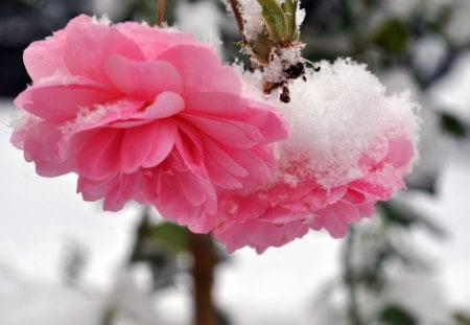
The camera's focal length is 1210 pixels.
What's the span of the pink carnation located at (143, 118) along its longest direction? Report lengths in mm. No need to be exact. Answer in a sentence.

Measured end to end, the pink carnation located at (143, 118) is approximately 72 mm.

Need depth of the pink petal located at (62, 99) from the camera. Report lengths in mm. No need to be exact. Answer in a sentence.

The scene depth at the pink petal located at (62, 99) is 325 mm.

